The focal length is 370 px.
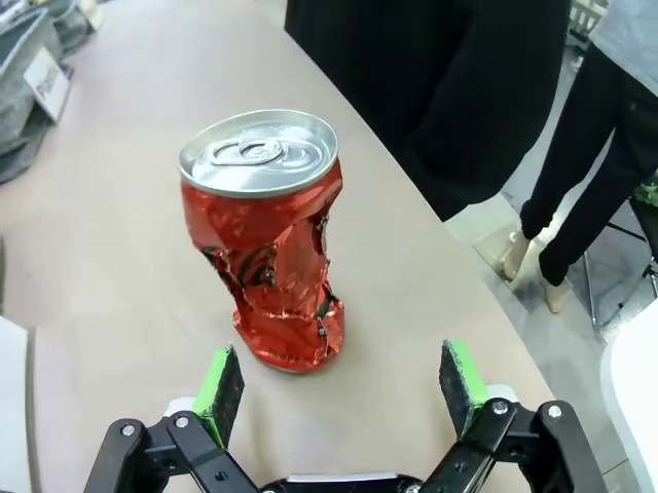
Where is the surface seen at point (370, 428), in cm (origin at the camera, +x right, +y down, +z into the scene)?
(2.1, 9.1, 17.8)

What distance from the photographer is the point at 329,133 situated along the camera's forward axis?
11.8 centimetres

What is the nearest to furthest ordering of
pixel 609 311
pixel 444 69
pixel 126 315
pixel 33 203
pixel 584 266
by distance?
pixel 126 315
pixel 33 203
pixel 444 69
pixel 609 311
pixel 584 266

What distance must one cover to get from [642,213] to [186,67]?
1587 millimetres

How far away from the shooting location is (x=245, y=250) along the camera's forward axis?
11.6 cm

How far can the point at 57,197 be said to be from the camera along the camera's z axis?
26.8 centimetres

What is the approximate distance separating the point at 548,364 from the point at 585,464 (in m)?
1.39

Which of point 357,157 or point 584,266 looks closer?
point 357,157

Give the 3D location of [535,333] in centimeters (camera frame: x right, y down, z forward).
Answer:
(78.2, 30.5, 125.7)

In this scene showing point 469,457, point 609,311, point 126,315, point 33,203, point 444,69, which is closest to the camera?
point 469,457

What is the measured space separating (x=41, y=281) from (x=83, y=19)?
573 mm

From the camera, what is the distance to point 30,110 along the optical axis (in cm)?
28.8

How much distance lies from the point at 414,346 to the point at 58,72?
52.2 centimetres

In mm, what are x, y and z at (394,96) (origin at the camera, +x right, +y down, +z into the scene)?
(77, -189, 417)

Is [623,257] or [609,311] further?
[623,257]

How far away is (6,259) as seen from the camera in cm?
22.5

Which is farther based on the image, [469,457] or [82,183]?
[82,183]

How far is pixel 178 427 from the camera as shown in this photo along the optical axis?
0.305ft

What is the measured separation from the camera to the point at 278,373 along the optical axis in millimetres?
195

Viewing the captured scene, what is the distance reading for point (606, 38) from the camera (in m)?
0.59

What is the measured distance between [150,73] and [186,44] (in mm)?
94

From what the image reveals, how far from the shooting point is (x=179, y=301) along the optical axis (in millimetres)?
217

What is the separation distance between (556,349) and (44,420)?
1501 mm
